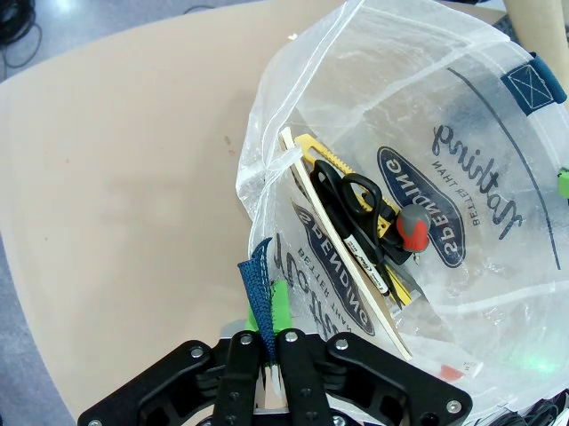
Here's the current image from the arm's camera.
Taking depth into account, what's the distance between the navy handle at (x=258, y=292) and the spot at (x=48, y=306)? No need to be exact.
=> 35 cm
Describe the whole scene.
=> A black gripper reaches in from the bottom over a pale tabletop and pinches the blue strap of a translucent bag with dark printed lettering. Inside the open bag are several items, including black-handled scissors, a marker, a long thin wooden strip, and something with a red and grey end. Grey floor shows beyond the table's edge.
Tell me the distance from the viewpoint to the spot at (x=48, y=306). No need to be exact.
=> 31 cm
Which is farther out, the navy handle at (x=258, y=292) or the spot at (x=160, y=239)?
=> the spot at (x=160, y=239)
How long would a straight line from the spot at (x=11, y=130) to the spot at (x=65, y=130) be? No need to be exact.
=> 9 cm
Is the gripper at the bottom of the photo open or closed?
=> The gripper is closed, with its jaws together around a blue strap.
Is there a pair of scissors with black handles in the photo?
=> Yes, there is.
